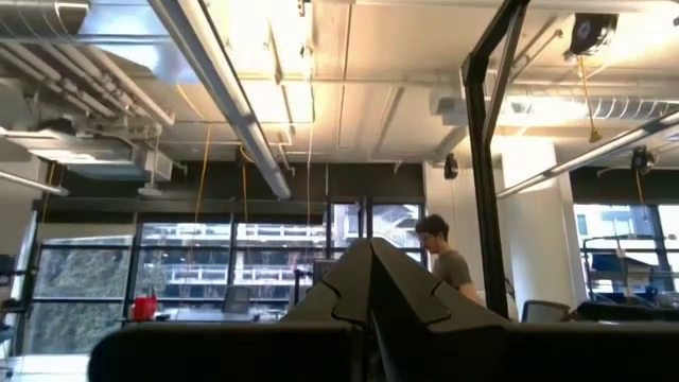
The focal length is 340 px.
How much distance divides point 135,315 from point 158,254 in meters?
0.925

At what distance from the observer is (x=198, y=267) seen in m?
4.447

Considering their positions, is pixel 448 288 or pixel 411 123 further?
pixel 411 123

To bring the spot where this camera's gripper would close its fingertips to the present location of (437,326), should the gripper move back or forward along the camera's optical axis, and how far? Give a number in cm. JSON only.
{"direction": "back", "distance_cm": 5.3}

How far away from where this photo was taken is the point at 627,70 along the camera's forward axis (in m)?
2.952

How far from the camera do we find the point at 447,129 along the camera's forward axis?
4.036 meters

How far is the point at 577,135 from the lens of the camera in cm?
378.7

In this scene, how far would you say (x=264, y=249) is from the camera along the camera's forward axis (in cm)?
453.9

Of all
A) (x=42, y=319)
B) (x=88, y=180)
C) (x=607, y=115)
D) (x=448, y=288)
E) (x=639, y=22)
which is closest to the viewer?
(x=448, y=288)

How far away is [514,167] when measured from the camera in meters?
4.179

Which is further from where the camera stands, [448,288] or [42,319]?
[42,319]

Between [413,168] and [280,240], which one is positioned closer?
[280,240]

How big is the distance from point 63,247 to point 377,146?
14.165 ft

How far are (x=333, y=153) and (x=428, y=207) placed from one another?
58.02 inches

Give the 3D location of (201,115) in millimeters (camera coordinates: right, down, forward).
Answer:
(-1531, -861, 3725)

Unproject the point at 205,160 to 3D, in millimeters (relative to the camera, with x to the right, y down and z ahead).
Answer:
(-1908, -469, 4794)

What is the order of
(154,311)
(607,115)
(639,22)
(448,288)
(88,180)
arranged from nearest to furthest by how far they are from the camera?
(448,288) → (639,22) → (607,115) → (154,311) → (88,180)

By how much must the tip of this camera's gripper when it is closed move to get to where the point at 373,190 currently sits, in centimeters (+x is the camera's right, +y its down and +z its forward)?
(44.4, -7.3, 474.3)

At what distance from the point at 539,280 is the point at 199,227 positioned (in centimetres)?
429.9

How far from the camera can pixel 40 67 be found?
272.0 centimetres

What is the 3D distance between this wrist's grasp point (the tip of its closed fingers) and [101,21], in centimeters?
277.8

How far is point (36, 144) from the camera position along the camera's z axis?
3.526 metres

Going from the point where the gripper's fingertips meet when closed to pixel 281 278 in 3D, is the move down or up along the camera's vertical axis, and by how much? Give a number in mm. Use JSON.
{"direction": "down", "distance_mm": 1065}

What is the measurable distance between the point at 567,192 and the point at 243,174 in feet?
13.776

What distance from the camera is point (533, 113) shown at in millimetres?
3191

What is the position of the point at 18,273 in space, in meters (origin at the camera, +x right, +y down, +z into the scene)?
(-3.864, 0.944, 4.066)

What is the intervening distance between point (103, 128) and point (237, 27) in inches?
84.91
